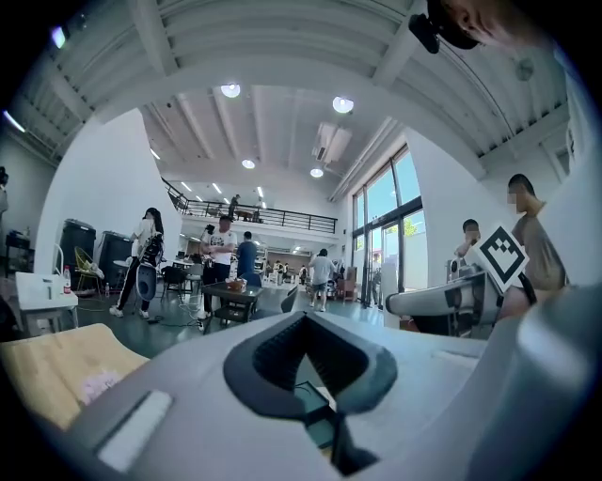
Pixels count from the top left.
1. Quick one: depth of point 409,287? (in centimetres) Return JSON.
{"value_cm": 270.1}
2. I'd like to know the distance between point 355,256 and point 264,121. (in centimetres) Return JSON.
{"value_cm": 591.6}
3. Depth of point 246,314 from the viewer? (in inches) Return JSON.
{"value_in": 53.2}
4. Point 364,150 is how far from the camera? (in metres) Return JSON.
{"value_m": 3.711}
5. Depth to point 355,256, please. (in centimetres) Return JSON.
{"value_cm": 516.4}
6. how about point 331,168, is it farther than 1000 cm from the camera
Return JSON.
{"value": false}
